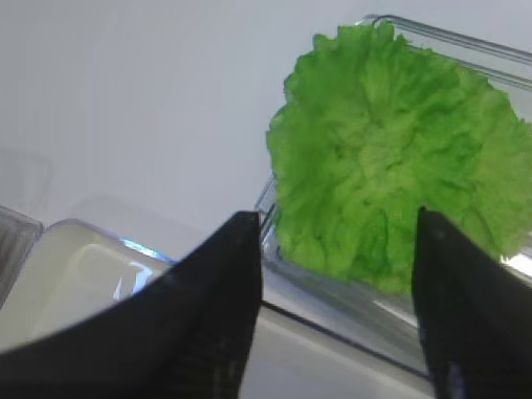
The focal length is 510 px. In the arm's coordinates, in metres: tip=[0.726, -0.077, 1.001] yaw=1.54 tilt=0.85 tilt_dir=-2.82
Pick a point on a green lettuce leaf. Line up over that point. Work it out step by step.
Green lettuce leaf: pixel (388, 129)
Going straight down, the gripper lands at: (453, 329)
Offset right in the image ~ -0.014 m
Offset up in the image ~ 0.088 m
Image right, in the arm's axes = (cos(yaw), sin(yaw)) = (cos(1.54), sin(1.54)) = (0.031, 1.000)
Image up, in the arm's axes = (-sin(yaw), cos(yaw)) = (-1.000, 0.031)
Move = offset right * image right + offset up * image up = -0.014 * (0.031, 1.000) + 0.088 * (-1.000, 0.031) = (-0.088, -0.011) m
Target = tip + move = (0.726, -0.077) + (-0.088, -0.011) = (0.638, -0.088) m
Length of the move = sqrt((-0.088)**2 + (-0.011)**2) = 0.089 m
Lined up before the move (within 0.02 m)? 0.089 >= 0.02, so no
